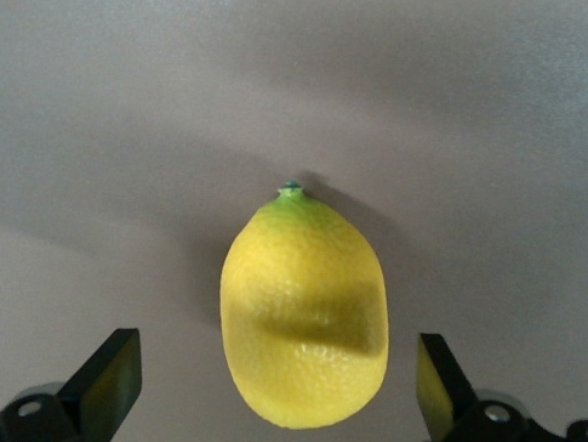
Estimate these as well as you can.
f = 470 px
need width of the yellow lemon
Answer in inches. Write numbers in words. Two inches
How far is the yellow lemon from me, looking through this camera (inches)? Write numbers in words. Six inches
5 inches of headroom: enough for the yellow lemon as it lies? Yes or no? Yes
